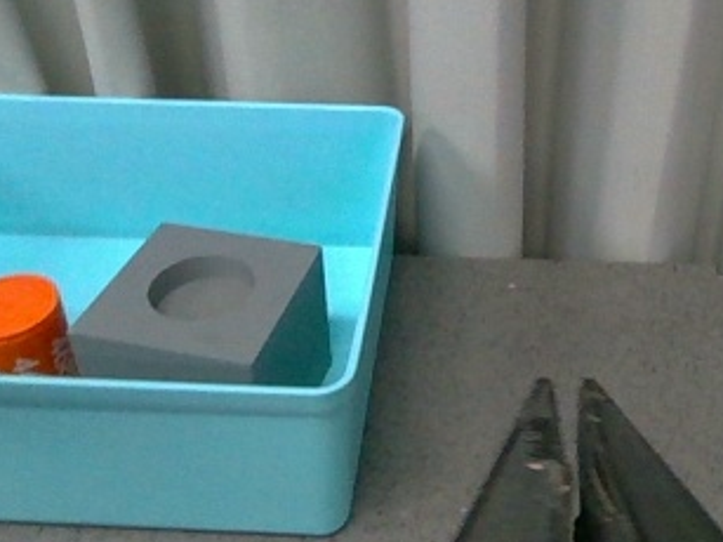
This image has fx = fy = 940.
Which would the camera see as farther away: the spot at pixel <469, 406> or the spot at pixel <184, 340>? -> the spot at pixel <469, 406>
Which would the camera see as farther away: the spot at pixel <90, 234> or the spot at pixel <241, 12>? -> the spot at pixel <90, 234>
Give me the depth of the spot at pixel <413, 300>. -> approx. 57.8 cm
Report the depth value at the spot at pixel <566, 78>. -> approx. 56.5 cm
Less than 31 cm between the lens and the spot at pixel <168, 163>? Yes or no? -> no
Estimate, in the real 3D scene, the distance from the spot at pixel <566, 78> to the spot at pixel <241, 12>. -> approx. 19.9 cm
